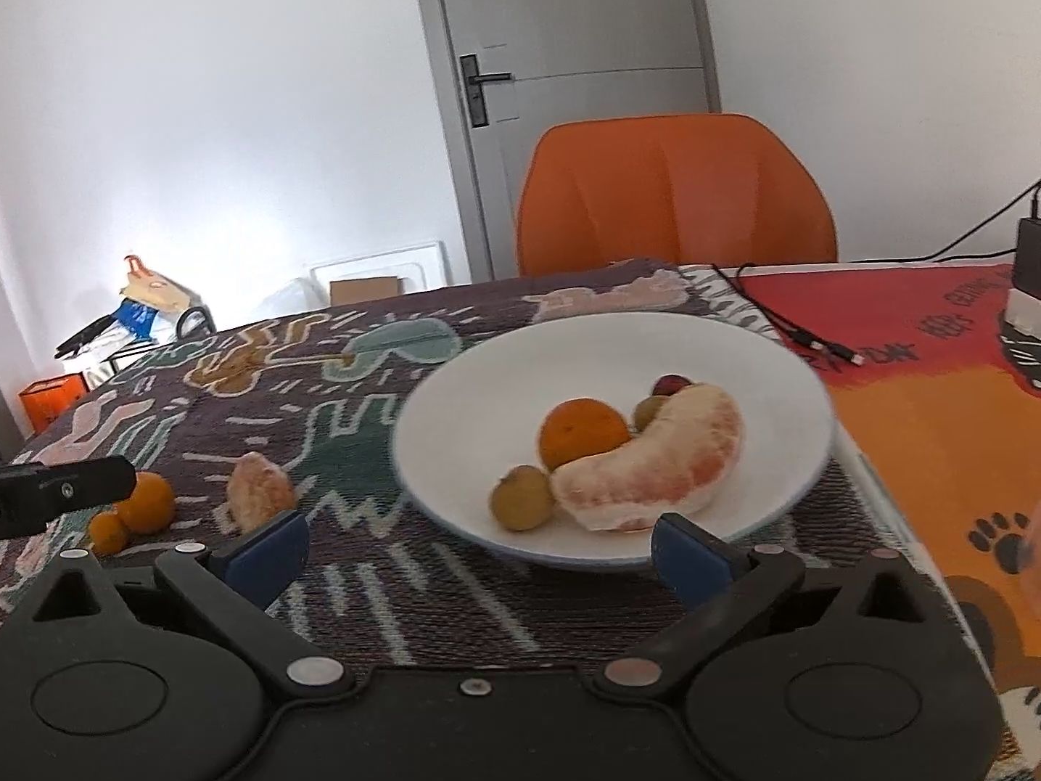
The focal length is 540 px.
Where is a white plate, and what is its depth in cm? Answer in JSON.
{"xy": [470, 422], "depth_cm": 27.7}
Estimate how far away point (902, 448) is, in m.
0.223
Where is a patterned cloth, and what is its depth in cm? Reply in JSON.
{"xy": [313, 389], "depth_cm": 39.5}
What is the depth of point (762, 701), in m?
0.047
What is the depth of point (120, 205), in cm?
168.1
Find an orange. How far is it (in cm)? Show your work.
Pixel: (579, 428)
Edge pixels: (538, 443), (620, 414)
Size in the image = √((620 - 538)² + (443 - 414)²) = 87 px
Real size ≈ 3.8 cm
Depth = focal length · real size / size in the image = 540 · 3.8 / 87 = 23.6 cm
